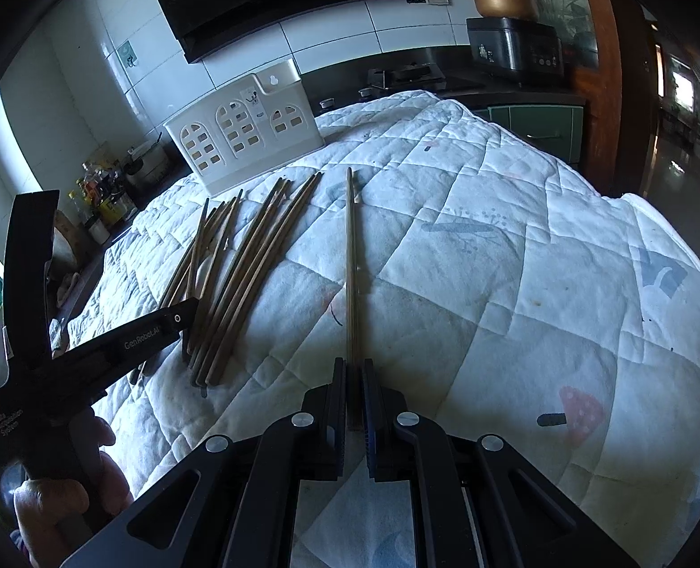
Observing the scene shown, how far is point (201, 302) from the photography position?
19.0cm

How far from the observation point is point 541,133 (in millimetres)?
563

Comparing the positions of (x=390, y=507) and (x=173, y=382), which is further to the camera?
(x=173, y=382)

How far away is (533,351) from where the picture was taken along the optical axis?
10.5 cm

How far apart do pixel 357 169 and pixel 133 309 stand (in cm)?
29.0

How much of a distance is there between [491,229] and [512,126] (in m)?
0.652

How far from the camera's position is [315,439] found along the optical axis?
7.0 centimetres

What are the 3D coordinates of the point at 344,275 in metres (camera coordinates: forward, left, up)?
(0.174, 0.003, 0.005)

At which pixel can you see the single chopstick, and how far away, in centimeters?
(351, 262), 17.5 centimeters

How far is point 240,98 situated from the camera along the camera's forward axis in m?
0.270

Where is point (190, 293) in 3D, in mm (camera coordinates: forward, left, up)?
(209, 137, -6)

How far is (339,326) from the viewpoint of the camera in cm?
14.9

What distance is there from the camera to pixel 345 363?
4.59 inches

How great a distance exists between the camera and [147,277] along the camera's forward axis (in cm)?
27.5

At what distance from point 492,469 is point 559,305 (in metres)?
0.105

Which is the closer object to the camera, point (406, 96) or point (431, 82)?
point (406, 96)

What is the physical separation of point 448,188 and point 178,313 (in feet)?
0.728

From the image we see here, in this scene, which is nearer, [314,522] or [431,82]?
[314,522]
